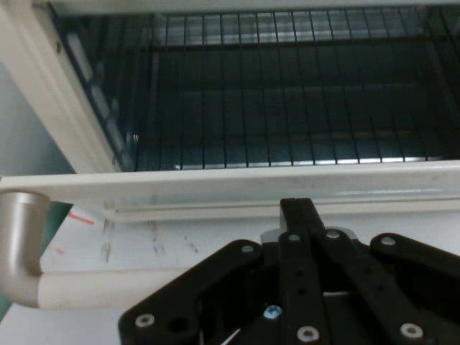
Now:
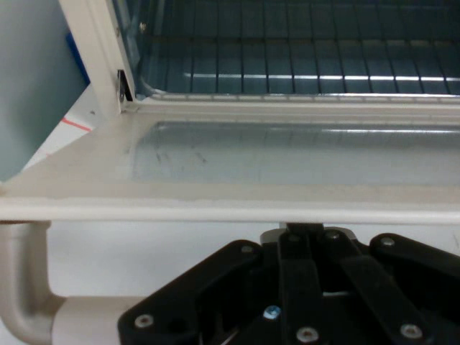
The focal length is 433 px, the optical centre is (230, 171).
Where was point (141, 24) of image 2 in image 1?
[134, 135]
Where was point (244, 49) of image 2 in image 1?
[226, 141]
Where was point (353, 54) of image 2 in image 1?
[324, 141]
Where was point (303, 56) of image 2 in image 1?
[279, 145]
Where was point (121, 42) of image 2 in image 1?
[117, 167]
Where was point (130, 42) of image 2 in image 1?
[125, 159]
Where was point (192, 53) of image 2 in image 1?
[181, 148]
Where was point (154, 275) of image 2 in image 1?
out of view
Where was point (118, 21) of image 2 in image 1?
[114, 152]
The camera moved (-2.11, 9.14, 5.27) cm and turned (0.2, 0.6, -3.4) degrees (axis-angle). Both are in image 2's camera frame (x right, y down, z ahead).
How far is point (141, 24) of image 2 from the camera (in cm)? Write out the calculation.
Match in image 1: (134, 135)
Lens distortion: small
Without the rotation = (134, 135) rotated by (-0.2, -0.6, 3.4) degrees = (132, 131)
Disparity in y = 131 − 24 = 107 px
Pixels from centre = 131 − 171 = -40 px
Depth = (focal length × move down − pixels from centre × move ahead) ÷ disparity = (433 × 9.14 − (-40) × 5.27) ÷ 107 = (3957.62 − (-210.8)) ÷ 107 = 4168.42 ÷ 107 = 39.0 cm
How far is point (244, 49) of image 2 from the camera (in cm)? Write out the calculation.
Match in image 1: (226, 141)
Lens distortion: small
Without the rotation = (226, 141) rotated by (-0.2, -0.6, 3.4) degrees = (223, 142)
Disparity in y = 142 − 49 = 93 px
Pixels from centre = 142 − 171 = -29 px
Depth = (focal length × move down − pixels from centre × move ahead) ÷ disparity = (433 × 9.14 − (-29) × 5.27) ÷ 93 = (3957.62 − (-152.83)) ÷ 93 = 4110.45 ÷ 93 = 44.2 cm
